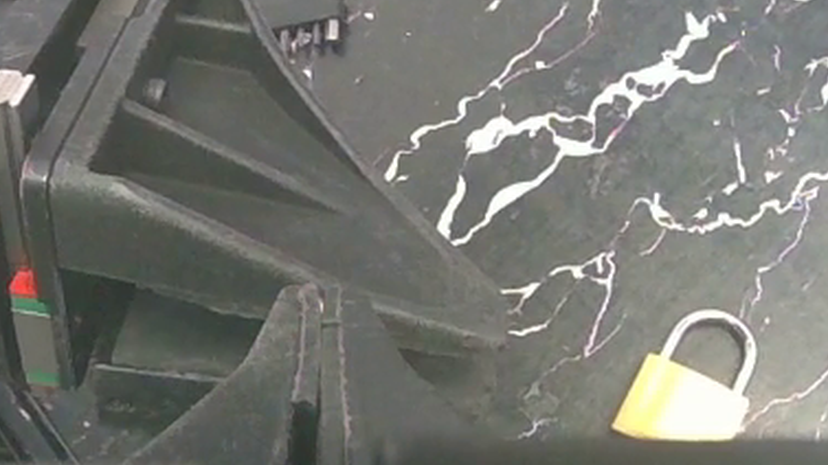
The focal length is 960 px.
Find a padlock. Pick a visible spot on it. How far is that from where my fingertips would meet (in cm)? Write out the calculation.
Where the fingertips would meet: at (287, 298), depth: about 14.9 cm
Padlock: at (675, 406), depth: about 32.2 cm
Ahead = object depth - fingertip depth = 32.2 - 14.9 = 17.3 cm
Right of the fingertips: about 12.2 cm
Down from the fingertips: about 5.8 cm
Total distance = sqrt(ahead^2 + right^2 + down^2) = sqrt(17.3^2 + 12.2^2 + 5.8^2) = 21.9 cm
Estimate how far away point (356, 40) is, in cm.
43.2
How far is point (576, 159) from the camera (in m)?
0.381
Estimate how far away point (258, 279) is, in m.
0.162
